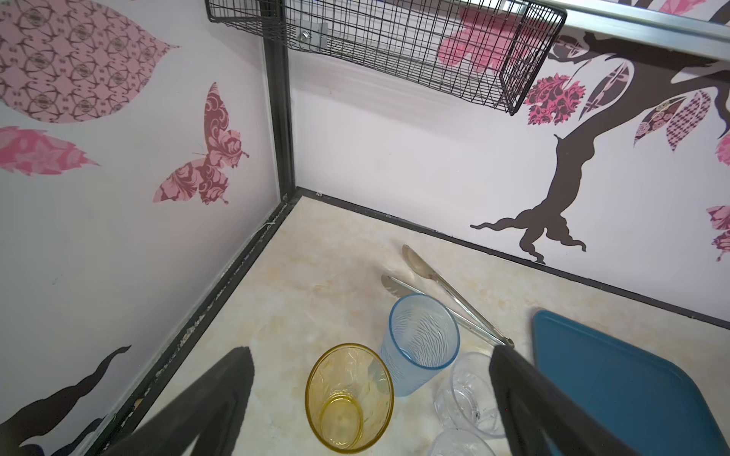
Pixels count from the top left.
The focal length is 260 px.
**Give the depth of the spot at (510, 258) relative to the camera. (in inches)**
about 23.7 inches

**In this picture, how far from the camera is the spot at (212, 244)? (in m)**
about 0.447 meters

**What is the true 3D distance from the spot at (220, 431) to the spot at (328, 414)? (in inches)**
about 12.0 inches

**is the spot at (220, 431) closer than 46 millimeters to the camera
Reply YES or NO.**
NO

